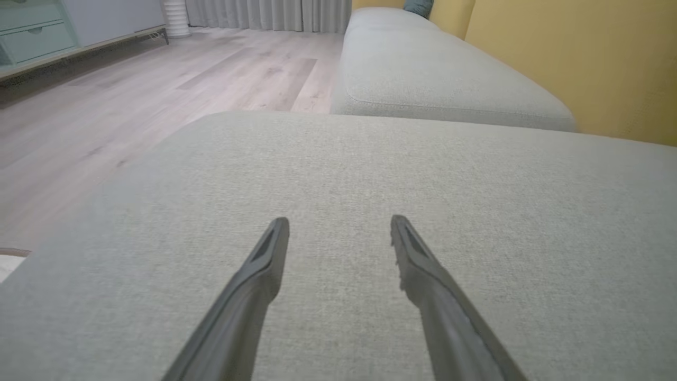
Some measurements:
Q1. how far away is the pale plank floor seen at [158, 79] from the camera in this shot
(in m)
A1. 1.604 m

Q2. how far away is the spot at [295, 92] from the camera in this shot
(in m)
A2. 1.511 m

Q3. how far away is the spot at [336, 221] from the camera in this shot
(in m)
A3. 0.211 m

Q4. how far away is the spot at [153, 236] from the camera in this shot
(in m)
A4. 0.202 m

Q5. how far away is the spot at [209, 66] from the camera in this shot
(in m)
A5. 1.857 m

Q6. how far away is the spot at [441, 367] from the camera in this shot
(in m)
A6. 0.067 m

